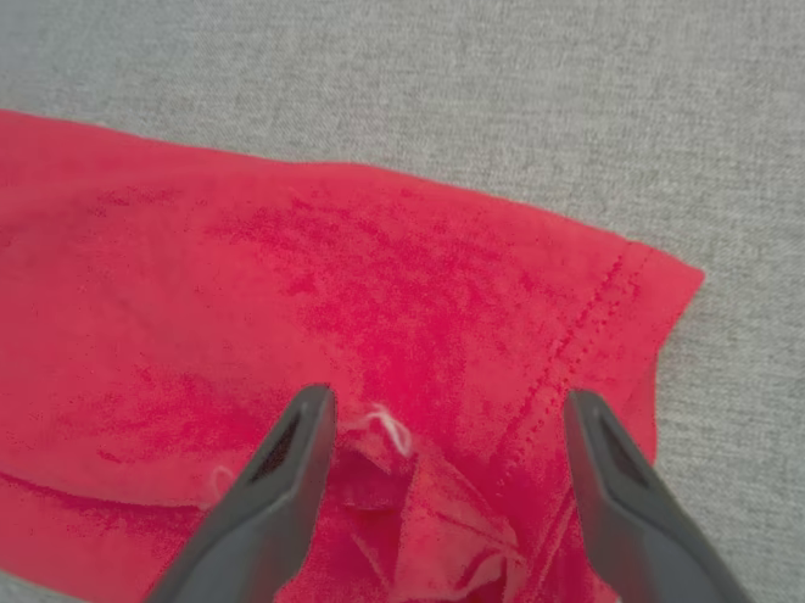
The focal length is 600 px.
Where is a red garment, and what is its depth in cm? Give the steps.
Position in the image: (29, 305)
Edges: (70, 594), (178, 145)
Size in the image = √((178 − 70)² + (594 − 145)²) = 462 px
Physical size ≈ 12.6 cm
Depth = focal length × physical size ÷ size in the image = 600 × 12.6 ÷ 462 = 16.4 cm
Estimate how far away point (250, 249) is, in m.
0.153
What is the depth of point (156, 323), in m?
0.158
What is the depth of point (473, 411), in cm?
13.6
